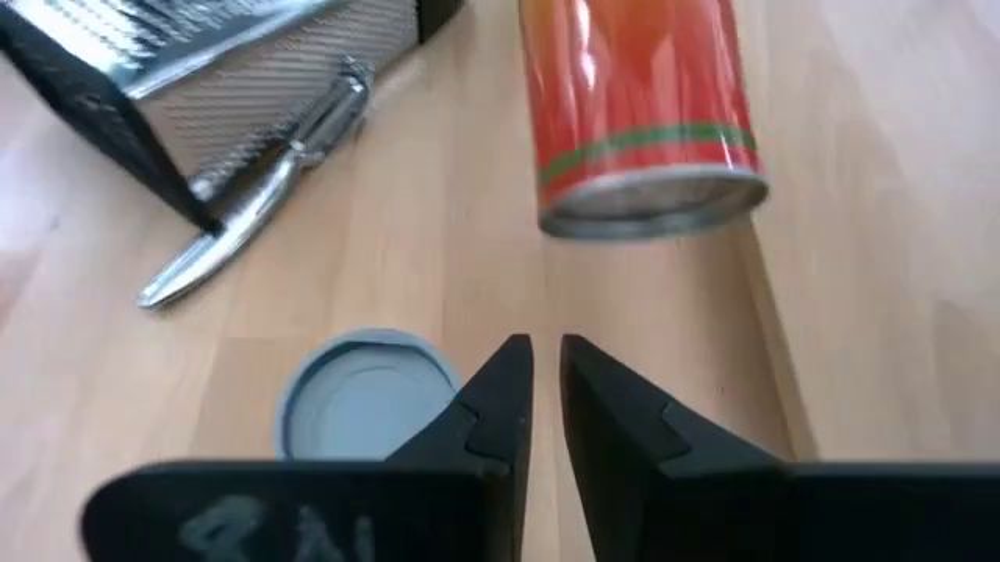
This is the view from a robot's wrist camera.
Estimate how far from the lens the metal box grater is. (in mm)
About 204 mm.
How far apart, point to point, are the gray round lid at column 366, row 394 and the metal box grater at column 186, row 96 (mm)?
About 141 mm.
